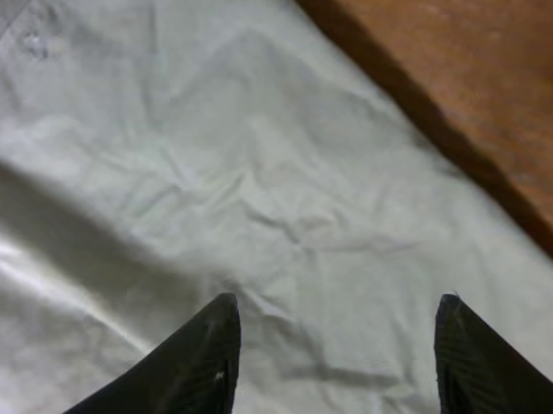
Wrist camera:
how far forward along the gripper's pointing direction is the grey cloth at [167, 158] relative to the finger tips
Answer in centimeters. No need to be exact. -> Approximately 14 centimeters.
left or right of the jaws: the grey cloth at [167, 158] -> Left.
